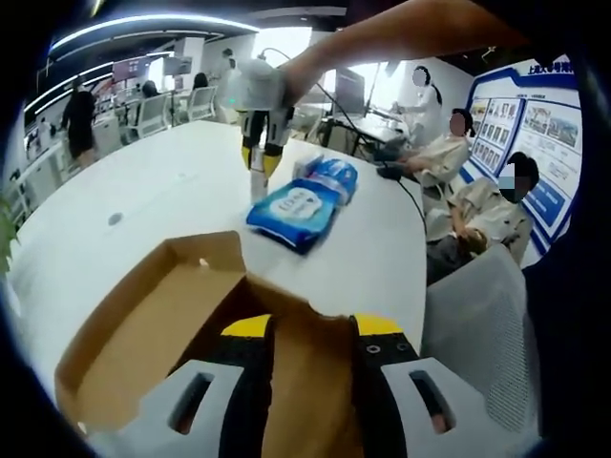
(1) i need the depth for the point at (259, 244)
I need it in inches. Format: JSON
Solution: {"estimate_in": 12.4}
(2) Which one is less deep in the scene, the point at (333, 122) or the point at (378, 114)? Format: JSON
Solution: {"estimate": "point at (333, 122)"}
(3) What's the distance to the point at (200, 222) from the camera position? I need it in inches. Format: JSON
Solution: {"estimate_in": 12.8}
